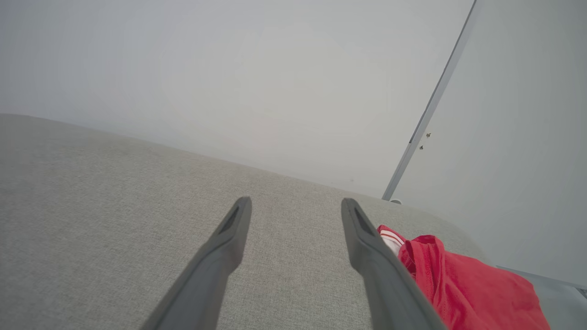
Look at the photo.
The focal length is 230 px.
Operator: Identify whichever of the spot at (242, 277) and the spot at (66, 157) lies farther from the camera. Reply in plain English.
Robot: Of the spot at (242, 277) and the spot at (66, 157), the one sitting further away is the spot at (66, 157).
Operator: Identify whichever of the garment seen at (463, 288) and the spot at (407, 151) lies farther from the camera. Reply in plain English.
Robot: Of the garment seen at (463, 288) and the spot at (407, 151), the one sitting further away is the spot at (407, 151).
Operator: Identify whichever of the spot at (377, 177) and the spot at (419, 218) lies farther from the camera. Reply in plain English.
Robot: Of the spot at (377, 177) and the spot at (419, 218), the one sitting further away is the spot at (377, 177).
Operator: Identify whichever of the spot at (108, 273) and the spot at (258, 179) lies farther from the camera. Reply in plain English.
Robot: Of the spot at (108, 273) and the spot at (258, 179), the one sitting further away is the spot at (258, 179).
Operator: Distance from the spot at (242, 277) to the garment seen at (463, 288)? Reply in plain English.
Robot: The segment joining the garment seen at (463, 288) and the spot at (242, 277) has a length of 21.9 centimetres.
